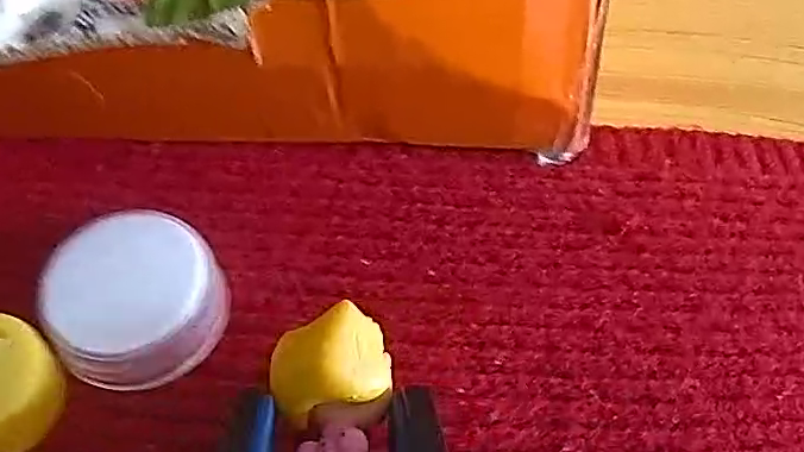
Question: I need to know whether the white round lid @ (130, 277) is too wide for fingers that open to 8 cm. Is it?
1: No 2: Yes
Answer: 1: No

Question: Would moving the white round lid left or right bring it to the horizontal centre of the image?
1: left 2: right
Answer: 2: right

